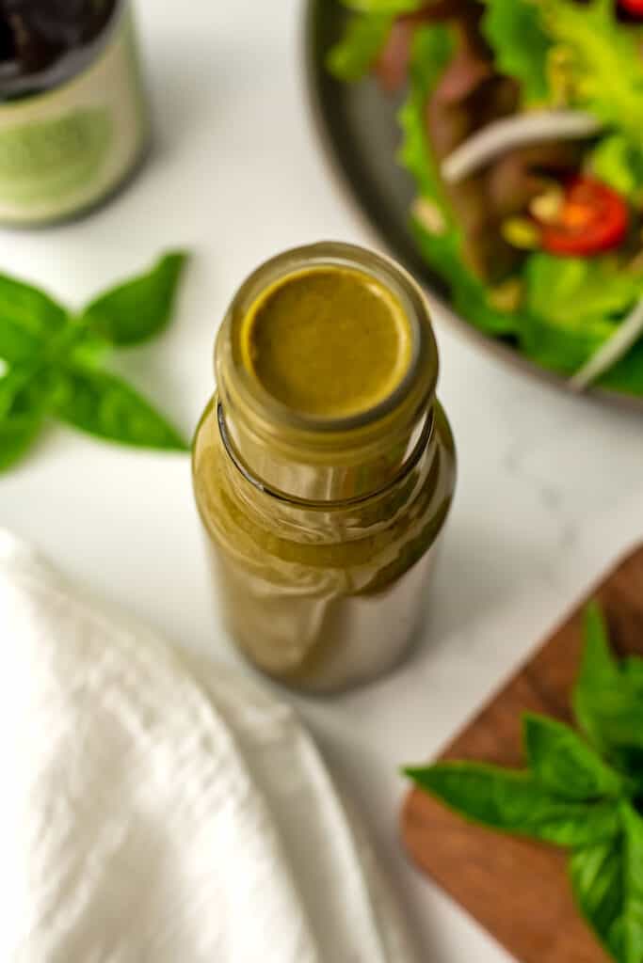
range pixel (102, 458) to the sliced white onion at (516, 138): 15.5 centimeters
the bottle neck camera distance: 32.8 centimeters
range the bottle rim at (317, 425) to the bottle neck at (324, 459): 0.7 centimeters
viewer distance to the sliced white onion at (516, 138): 50.6 centimeters
